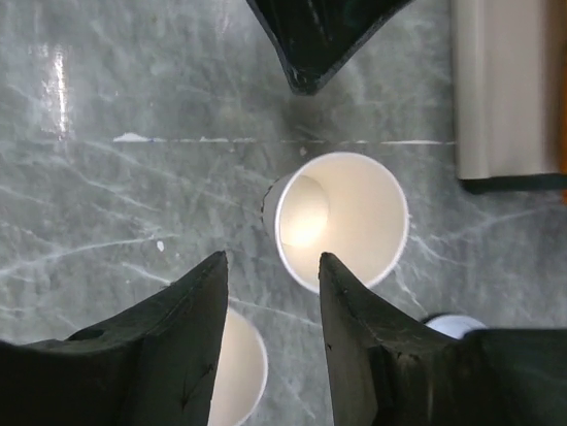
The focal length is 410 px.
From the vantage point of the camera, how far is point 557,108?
38.4 cm

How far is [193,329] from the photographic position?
0.100 m

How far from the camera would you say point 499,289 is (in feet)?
1.377

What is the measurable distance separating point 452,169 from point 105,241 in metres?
0.319

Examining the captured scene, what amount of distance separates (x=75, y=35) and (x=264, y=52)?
0.470 feet

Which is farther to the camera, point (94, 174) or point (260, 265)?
point (260, 265)

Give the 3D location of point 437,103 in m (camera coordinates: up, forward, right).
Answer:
(0.104, 0.382, 0.146)

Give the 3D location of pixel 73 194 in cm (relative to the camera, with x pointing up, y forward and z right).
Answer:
(1.4, 30.9, -16.0)

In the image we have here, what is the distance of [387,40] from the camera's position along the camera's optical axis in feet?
1.193

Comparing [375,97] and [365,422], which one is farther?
[375,97]

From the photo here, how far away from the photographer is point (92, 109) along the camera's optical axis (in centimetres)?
30.7

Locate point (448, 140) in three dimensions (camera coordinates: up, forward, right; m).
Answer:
(0.070, 0.389, 0.160)

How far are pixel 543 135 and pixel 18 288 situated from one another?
475 millimetres

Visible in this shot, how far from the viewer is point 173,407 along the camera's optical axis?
84 mm

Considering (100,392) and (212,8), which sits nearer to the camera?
(100,392)

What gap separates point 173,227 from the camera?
13.00 inches

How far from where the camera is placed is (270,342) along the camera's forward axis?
360 millimetres

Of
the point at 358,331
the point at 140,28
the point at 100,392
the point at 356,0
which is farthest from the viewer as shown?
the point at 140,28

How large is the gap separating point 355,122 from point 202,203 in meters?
0.152

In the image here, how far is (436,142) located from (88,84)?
306 millimetres

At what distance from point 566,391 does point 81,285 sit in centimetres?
34.0

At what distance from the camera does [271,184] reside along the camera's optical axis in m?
0.348

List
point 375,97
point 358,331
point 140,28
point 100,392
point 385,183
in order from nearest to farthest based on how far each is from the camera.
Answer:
point 100,392 → point 358,331 → point 385,183 → point 140,28 → point 375,97
